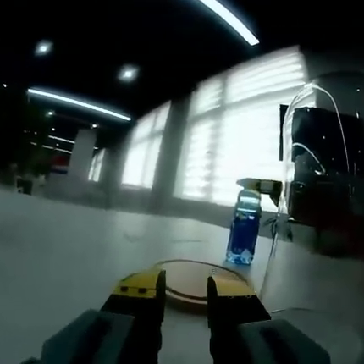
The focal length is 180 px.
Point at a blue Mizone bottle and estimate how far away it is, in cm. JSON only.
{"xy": [245, 229], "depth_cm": 40.9}
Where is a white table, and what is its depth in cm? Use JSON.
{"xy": [46, 254], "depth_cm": 21.6}
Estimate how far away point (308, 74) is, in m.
1.181
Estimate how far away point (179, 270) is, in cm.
27.9
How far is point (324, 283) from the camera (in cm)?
27.8
